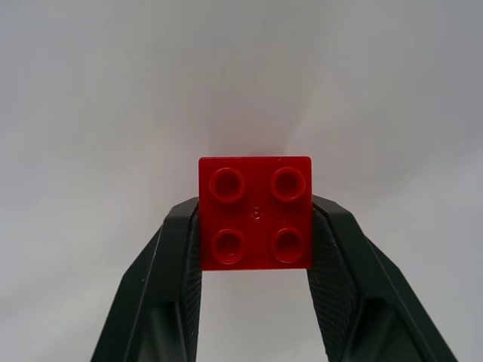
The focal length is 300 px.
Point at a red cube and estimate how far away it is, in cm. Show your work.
Position in the image: (255, 199)
Opposite edges: (199, 213), (312, 212)
Apparent size = √((312 − 199)² + (213 − 212)²) = 113 px
Actual size ≈ 3.1 cm
Distance from the camera = focal length × actual size ÷ apparent size = 300 × 3.1 ÷ 113 = 8.2 cm
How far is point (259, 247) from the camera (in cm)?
8.2
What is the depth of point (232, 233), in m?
0.08
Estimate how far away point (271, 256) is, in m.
0.08
